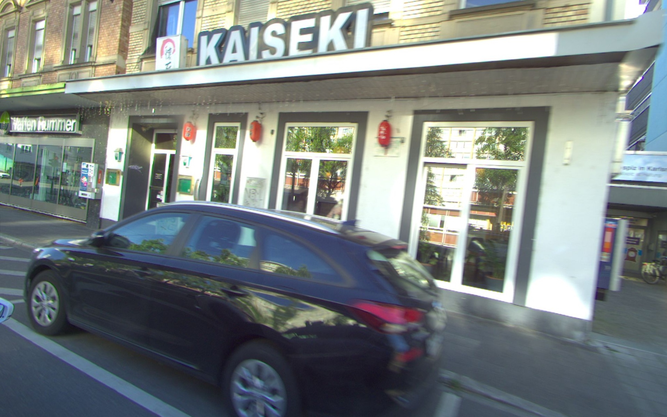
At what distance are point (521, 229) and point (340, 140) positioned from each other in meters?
7.07

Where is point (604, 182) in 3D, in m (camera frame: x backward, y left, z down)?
(-5.02, -3.95, -0.50)

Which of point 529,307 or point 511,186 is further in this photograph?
point 511,186

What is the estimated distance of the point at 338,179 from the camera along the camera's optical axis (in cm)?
1566

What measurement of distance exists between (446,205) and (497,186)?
158cm

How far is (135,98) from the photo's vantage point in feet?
29.3

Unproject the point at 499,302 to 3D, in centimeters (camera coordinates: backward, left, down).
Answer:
(-554, -266, 132)

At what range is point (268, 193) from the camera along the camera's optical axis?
25.4 ft

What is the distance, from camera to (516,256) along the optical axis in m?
5.49

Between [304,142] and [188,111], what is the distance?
173 inches

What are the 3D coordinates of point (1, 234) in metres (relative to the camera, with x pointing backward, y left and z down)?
(-8.29, 8.06, 0.39)

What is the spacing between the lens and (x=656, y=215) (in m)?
16.7

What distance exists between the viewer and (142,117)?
977 centimetres

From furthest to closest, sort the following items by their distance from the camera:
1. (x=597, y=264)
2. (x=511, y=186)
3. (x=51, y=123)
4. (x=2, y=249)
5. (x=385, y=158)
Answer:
(x=51, y=123)
(x=511, y=186)
(x=2, y=249)
(x=385, y=158)
(x=597, y=264)

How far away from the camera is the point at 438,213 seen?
36.3ft

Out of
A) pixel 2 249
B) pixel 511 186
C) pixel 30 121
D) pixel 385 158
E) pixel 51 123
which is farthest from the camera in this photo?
pixel 30 121

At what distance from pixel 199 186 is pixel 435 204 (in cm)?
731

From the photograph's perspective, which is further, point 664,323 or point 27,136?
point 27,136

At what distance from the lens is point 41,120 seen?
39.3ft

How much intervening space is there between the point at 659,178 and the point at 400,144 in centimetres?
824

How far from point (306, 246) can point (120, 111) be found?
34.6 feet

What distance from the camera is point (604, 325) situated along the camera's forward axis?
614cm

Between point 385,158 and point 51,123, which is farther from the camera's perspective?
point 51,123
